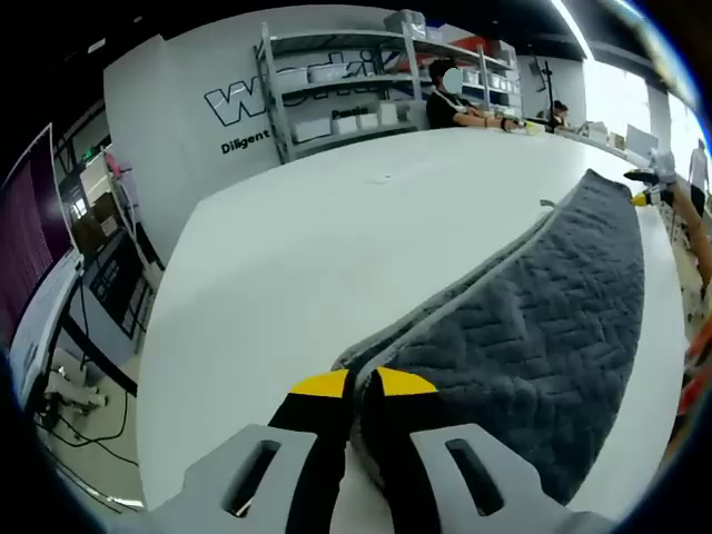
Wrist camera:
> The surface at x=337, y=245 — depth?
roughly 281 millimeters
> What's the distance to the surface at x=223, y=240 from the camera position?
roughly 370 millimeters
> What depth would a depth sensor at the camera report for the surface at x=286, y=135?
roughly 1673 millimeters
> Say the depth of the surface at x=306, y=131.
roughly 2000 millimeters
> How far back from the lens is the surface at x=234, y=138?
roughly 1868 millimeters
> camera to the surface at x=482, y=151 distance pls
roughly 578 millimeters
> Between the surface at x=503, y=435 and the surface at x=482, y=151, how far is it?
roughly 718 millimeters
